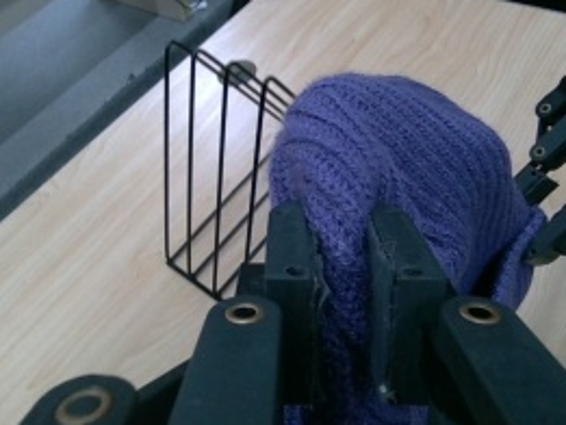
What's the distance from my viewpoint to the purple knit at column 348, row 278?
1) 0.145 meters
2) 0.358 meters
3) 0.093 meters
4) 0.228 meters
3)
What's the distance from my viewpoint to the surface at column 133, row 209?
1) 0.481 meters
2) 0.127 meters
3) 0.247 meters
1)
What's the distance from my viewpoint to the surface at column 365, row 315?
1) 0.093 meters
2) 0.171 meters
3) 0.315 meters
1)
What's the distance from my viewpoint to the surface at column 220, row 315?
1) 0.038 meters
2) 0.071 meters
2)
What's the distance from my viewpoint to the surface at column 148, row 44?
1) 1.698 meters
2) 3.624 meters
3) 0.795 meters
1)
